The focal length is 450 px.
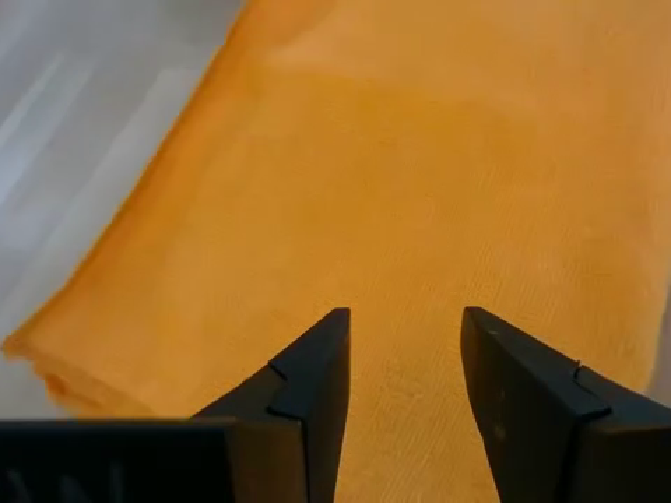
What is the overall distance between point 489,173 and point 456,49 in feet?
0.204

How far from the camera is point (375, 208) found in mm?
167

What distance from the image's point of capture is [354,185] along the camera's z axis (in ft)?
0.571

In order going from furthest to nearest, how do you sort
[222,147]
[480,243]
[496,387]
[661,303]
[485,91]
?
[222,147]
[485,91]
[480,243]
[661,303]
[496,387]

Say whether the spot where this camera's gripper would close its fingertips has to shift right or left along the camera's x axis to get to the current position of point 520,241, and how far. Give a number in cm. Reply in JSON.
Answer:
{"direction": "right", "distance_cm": 4.4}

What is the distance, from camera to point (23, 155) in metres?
0.254

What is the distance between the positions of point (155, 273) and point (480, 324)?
143mm

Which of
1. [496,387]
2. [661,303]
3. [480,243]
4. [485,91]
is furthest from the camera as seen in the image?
[485,91]

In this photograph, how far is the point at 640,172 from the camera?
139 mm

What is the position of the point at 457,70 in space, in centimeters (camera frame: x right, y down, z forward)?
(4.9, -7.3, 17.9)

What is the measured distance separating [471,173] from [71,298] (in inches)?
6.84

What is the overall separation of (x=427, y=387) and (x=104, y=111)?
220mm

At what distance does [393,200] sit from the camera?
0.166 meters

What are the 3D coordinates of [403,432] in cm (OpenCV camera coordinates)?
(2.0, 5.4, 13.3)

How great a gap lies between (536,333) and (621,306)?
25 millimetres

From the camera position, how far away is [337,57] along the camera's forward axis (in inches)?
8.07

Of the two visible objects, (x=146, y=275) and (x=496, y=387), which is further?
(x=146, y=275)

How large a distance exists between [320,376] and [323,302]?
88mm

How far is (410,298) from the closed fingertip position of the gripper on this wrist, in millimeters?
41

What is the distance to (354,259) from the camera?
0.530 ft

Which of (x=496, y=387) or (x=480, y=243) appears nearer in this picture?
(x=496, y=387)

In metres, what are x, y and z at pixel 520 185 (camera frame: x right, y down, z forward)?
(0.063, -0.023, 0.151)

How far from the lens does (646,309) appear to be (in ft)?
0.406

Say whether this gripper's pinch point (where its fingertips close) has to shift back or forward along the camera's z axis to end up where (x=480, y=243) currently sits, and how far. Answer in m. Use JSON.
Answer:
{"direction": "forward", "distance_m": 0.040}

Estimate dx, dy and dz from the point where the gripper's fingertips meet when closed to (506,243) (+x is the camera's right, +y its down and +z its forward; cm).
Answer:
(3.9, -2.3, 3.6)

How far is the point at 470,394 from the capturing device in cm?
9.5

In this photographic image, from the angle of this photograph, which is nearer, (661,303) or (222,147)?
(661,303)
